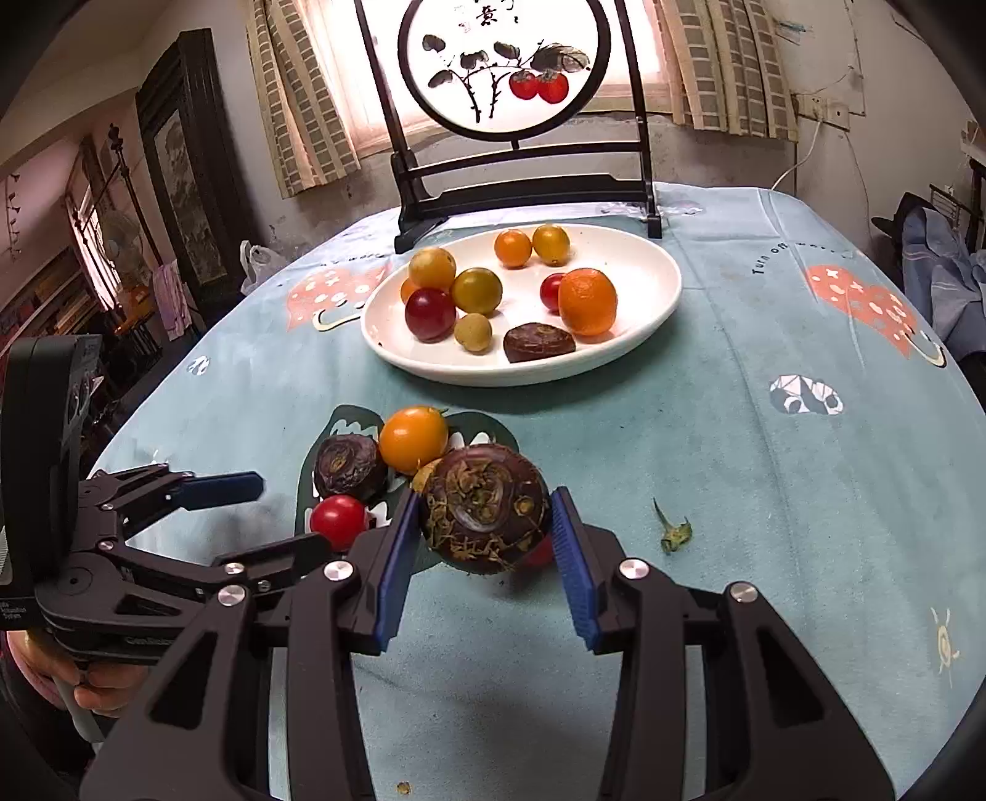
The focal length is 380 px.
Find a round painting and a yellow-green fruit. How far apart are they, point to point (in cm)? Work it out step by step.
Round painting: pixel (474, 82), depth ≈ 36.7 cm
Yellow-green fruit: pixel (474, 332), depth ≈ 24.6 cm
Offset in the image plane ≈ 37.7 cm
Depth offset = 36.7 - 24.6 = 12.1 cm
Distance = √(offset in the image plane² + depth offset²) = √(37.7² + 12.1²) = 39.6 cm
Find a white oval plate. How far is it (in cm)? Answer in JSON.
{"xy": [645, 276], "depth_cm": 28.5}
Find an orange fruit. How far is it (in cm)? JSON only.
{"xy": [586, 296], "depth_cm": 22.2}
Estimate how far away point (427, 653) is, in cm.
12.9
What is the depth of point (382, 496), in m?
0.198
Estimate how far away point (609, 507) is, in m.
0.160
